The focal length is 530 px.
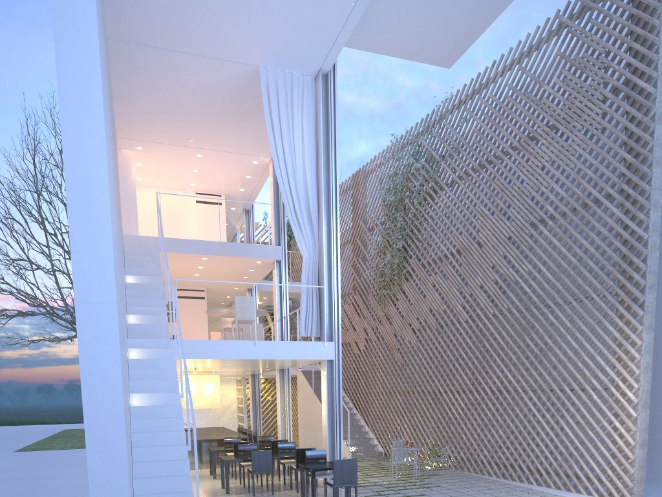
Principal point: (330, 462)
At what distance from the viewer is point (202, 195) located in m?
7.43

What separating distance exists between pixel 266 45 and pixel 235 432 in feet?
14.9

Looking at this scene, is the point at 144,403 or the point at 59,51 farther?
the point at 144,403

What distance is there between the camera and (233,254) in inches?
251

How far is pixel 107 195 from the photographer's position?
101 inches

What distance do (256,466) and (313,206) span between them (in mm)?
2445

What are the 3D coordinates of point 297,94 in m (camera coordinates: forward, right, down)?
(4.75, -0.30, -3.28)

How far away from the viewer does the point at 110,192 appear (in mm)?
2718

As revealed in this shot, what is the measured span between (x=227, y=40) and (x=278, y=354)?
2497 millimetres

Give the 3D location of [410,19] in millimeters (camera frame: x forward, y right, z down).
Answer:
(4382, 658, -3645)

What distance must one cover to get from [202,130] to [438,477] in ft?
14.8

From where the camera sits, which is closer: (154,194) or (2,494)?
(2,494)

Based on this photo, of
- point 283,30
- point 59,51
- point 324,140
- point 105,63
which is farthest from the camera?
point 324,140

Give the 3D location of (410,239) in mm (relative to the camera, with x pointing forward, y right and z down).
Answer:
(6812, 1014, -2859)

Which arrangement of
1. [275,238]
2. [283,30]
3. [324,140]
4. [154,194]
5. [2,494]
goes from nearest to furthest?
[283,30] → [324,140] → [2,494] → [275,238] → [154,194]

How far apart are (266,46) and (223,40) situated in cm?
35

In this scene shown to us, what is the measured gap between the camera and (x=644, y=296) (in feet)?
13.3

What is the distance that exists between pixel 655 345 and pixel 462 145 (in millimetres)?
2950

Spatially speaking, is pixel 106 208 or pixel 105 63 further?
pixel 105 63

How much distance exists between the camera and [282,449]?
219 inches

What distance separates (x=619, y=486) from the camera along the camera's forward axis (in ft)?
14.2

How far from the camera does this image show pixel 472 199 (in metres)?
5.71

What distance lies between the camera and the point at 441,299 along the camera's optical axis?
623 centimetres
